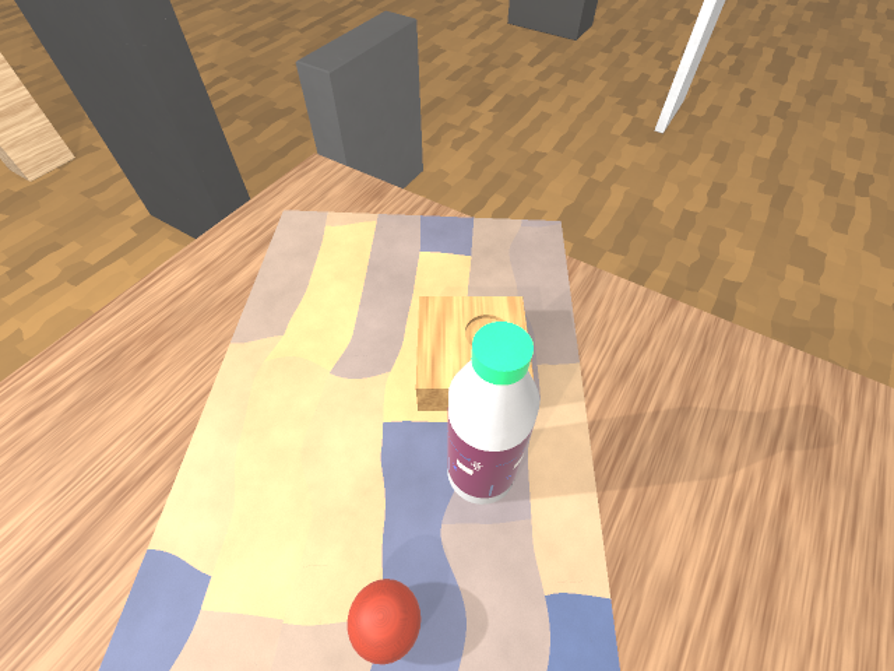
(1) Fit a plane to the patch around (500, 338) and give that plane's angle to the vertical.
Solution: 90 deg
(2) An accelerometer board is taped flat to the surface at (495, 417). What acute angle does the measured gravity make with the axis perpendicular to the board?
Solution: 68 deg
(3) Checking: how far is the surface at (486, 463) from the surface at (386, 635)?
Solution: 11.1 cm
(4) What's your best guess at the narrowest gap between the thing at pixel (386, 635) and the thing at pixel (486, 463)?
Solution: 7.3 cm
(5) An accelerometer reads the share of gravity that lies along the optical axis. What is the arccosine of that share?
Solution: 36 deg
